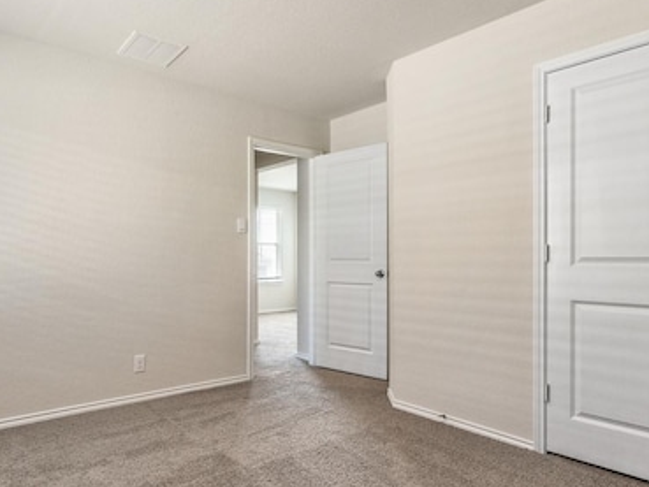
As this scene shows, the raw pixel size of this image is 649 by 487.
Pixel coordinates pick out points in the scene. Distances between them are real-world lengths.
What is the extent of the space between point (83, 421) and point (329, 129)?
3411 mm

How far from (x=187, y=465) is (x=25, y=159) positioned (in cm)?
211

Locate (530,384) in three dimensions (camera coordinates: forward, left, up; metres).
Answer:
(2.76, -1.12, -0.79)

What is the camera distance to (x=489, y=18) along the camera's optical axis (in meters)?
2.92

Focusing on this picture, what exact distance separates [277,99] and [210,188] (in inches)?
39.4

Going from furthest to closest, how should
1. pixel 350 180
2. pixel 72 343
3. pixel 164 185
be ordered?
pixel 350 180, pixel 164 185, pixel 72 343

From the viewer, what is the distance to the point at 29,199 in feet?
9.07

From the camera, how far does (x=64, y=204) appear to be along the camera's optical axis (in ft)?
9.62

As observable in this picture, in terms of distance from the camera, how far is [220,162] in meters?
3.86

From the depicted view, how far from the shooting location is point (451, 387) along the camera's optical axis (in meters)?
3.09

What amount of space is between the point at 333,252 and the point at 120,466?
8.70 feet

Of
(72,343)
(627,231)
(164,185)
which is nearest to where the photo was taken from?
(627,231)

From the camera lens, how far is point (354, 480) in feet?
7.36

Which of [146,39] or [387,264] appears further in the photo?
[387,264]

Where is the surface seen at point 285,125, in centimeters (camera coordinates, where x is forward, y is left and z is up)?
(438, 39, 108)

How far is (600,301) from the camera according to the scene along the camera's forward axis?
101 inches

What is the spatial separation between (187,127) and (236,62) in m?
0.67

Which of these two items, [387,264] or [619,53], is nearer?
[619,53]

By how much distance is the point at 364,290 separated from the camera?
421 centimetres

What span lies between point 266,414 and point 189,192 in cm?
179

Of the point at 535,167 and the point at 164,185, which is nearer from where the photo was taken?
the point at 535,167

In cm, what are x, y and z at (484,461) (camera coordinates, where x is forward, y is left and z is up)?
(255, -82, -115)

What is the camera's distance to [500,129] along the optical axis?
292 cm
